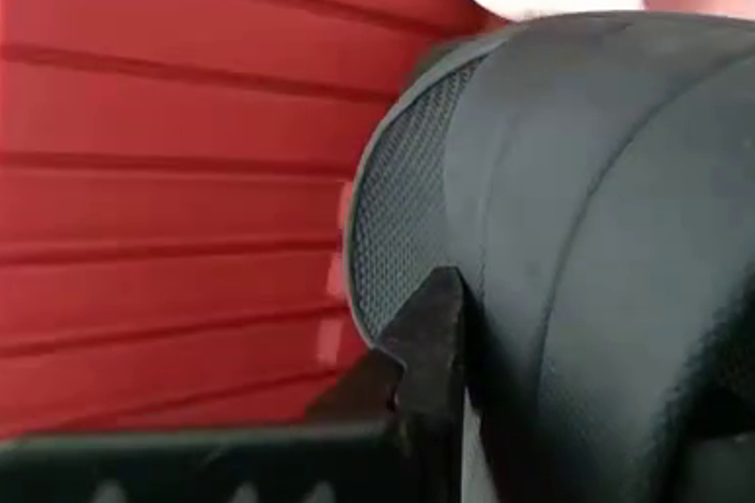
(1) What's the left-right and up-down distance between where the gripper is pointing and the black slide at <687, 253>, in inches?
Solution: Right: 0.6 inches, up: 1.1 inches
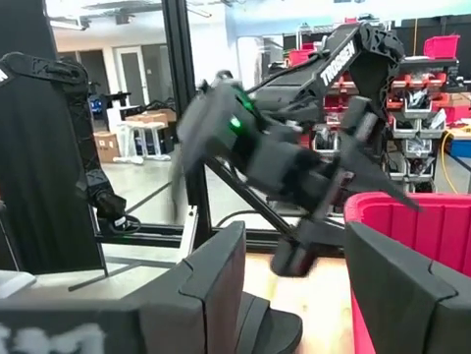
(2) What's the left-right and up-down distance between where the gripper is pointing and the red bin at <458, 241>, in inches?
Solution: Right: 9.7 inches, down: 6.6 inches
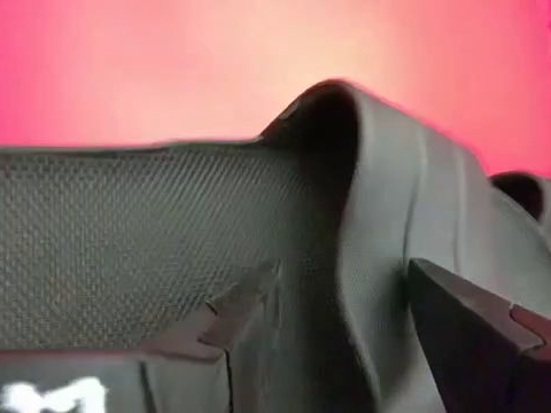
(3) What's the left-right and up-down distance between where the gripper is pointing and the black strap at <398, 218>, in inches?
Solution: Right: 0.6 inches, up: 0.6 inches
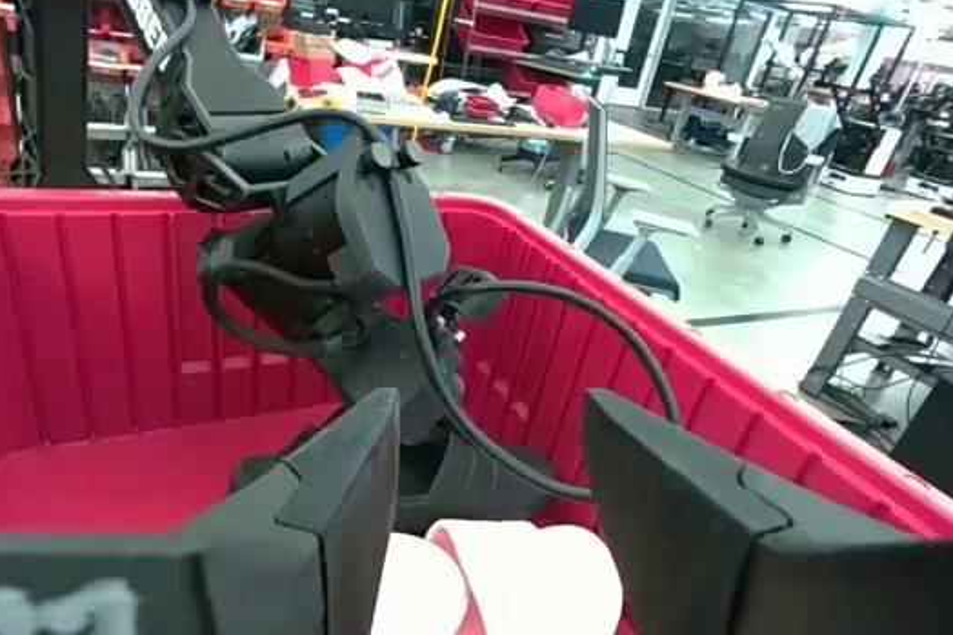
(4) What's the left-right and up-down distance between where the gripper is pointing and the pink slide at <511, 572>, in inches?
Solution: Right: 1.5 inches, down: 8.5 inches
